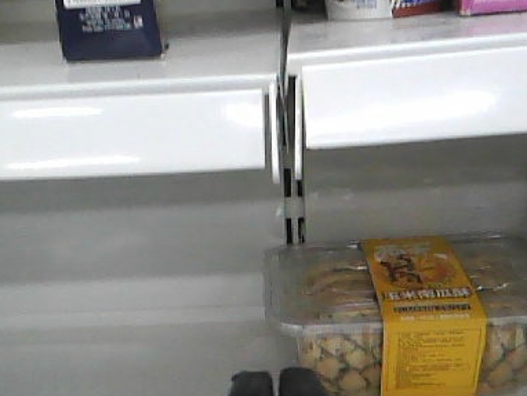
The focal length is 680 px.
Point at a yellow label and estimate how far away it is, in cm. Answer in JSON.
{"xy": [432, 312], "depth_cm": 48.5}
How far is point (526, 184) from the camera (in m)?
0.605
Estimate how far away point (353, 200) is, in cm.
61.9
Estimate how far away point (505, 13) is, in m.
0.324
